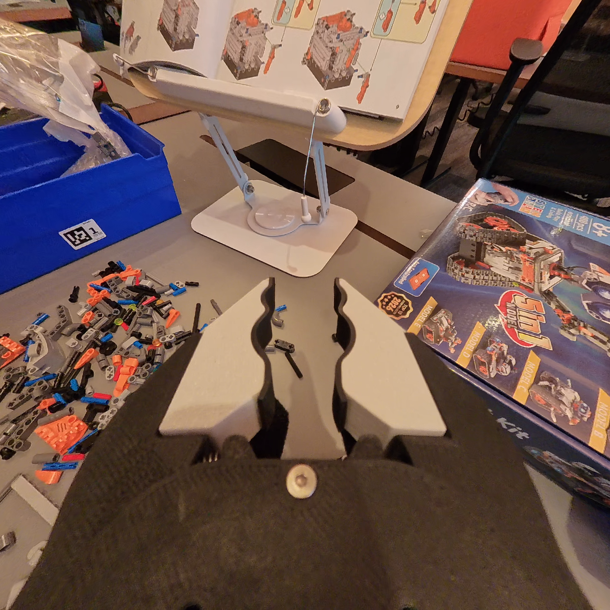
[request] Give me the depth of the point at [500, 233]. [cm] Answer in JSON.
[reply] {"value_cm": 29.7}
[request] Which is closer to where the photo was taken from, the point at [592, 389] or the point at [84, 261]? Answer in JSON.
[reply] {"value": "point at [592, 389]"}
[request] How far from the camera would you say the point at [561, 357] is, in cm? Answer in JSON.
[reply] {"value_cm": 20.4}
